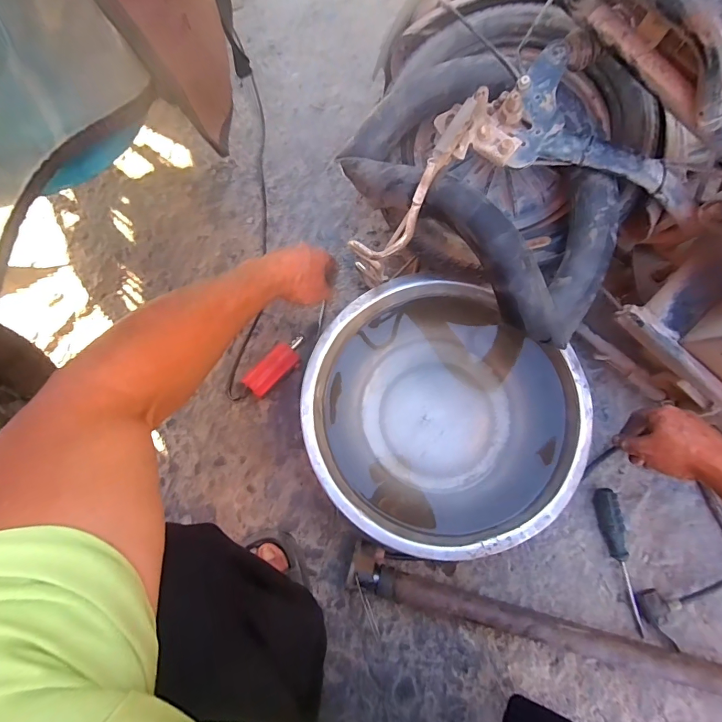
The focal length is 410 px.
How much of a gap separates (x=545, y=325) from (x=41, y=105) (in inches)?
18.19

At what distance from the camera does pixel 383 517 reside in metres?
0.521

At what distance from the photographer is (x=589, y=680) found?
1.774 feet

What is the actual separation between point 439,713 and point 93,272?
85.6 centimetres

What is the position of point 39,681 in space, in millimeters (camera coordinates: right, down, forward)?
(-107, 107, 136)

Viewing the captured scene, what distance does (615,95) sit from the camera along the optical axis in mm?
491

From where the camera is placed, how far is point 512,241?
1.347 ft

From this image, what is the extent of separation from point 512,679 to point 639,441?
0.358m

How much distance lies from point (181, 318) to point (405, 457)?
382 mm

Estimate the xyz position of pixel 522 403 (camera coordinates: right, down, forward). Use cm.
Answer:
(23.5, 6.2, 59.5)

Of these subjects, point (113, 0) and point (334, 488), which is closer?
point (113, 0)

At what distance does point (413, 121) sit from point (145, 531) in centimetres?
51.1

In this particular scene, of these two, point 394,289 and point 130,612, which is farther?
point 394,289

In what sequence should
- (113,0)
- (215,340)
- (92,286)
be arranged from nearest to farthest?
(113,0)
(215,340)
(92,286)

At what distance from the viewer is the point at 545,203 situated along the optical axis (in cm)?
50.2

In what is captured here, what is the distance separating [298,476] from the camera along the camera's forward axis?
620 mm

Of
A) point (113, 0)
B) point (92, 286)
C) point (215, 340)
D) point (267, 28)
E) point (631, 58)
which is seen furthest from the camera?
point (267, 28)

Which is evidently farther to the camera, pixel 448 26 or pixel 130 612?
pixel 448 26

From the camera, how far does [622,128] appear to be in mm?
488

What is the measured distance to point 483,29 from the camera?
0.506 meters

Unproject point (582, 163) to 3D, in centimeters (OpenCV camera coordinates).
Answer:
(23.7, -21.2, 43.7)

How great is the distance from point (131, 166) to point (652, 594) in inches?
42.83

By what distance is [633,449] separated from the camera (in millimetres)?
495
